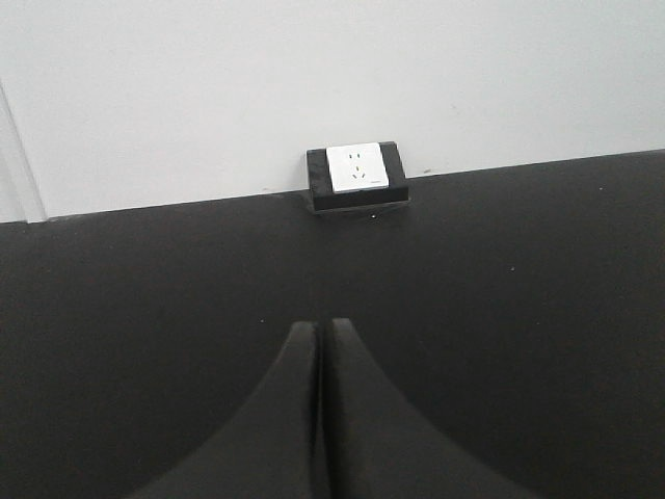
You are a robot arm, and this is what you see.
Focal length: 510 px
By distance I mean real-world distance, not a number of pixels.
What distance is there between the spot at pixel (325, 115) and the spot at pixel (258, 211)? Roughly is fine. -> 0.18 m.
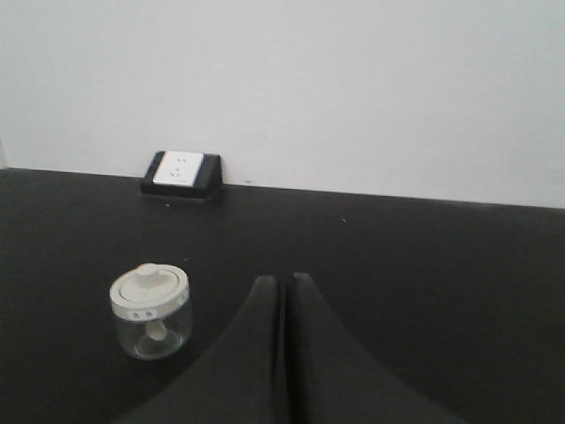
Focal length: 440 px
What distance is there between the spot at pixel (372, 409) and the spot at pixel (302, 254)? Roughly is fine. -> 0.60 m.
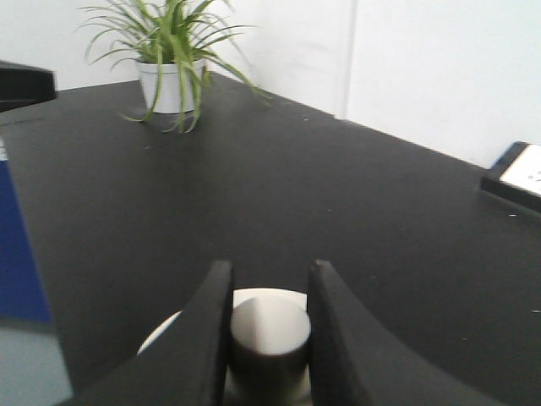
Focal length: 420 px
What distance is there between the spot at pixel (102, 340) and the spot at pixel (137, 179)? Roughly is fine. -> 0.38 m.
